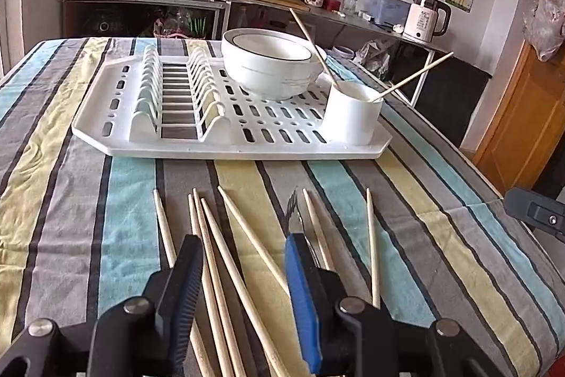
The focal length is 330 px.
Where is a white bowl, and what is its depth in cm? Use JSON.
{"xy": [271, 64], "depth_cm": 39.5}
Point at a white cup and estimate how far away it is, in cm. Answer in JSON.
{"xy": [351, 117], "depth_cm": 36.4}
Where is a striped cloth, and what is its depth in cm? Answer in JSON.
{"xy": [25, 224], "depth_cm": 21.7}
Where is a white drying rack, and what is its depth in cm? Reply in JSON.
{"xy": [148, 104], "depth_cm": 33.7}
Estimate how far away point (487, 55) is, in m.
1.640
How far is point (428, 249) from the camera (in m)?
0.271
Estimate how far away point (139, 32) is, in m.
1.378
